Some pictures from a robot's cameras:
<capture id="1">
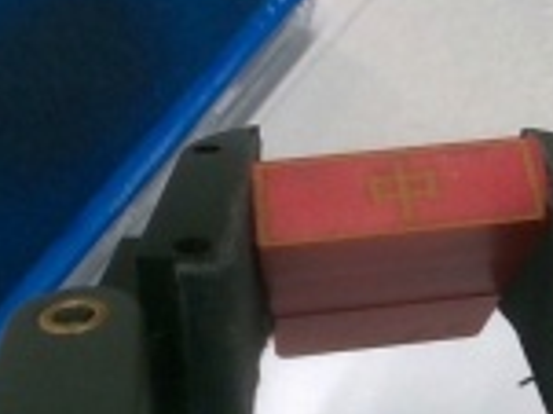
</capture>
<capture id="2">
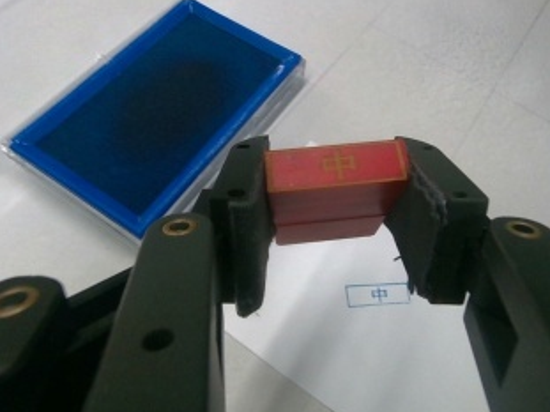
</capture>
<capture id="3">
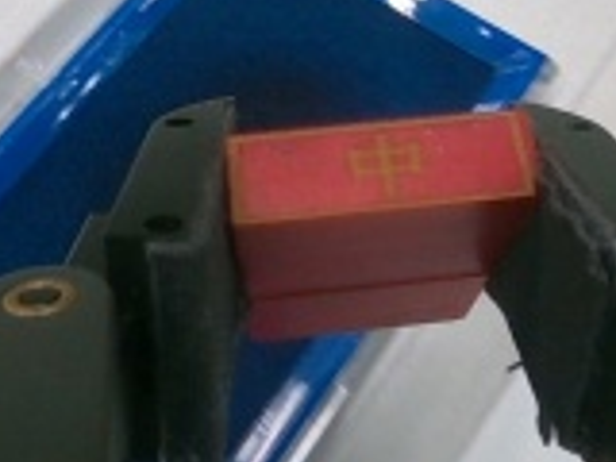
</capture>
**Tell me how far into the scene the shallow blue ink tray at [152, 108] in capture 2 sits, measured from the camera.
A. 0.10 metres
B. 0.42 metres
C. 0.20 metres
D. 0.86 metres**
C.

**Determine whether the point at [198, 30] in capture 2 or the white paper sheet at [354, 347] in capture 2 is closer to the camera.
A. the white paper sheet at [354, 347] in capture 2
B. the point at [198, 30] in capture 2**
A.

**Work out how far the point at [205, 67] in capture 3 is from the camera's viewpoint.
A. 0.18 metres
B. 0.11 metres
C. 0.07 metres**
A.

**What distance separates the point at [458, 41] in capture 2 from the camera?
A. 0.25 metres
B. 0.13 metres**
A.

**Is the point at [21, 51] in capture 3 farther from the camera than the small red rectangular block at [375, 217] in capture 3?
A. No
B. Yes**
B.

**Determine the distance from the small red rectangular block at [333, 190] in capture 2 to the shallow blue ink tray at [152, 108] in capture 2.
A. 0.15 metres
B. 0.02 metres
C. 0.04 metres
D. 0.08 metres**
A.

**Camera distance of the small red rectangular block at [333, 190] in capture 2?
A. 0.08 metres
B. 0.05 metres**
A.

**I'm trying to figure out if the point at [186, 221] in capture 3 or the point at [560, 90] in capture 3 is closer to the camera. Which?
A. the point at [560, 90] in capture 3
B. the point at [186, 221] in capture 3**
B.

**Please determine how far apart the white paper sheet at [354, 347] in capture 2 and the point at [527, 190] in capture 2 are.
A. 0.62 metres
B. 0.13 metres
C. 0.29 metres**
B.

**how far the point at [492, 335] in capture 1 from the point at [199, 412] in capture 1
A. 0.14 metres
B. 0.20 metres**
A.

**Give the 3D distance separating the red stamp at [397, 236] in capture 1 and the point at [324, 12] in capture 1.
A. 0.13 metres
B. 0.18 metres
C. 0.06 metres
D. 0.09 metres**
B.

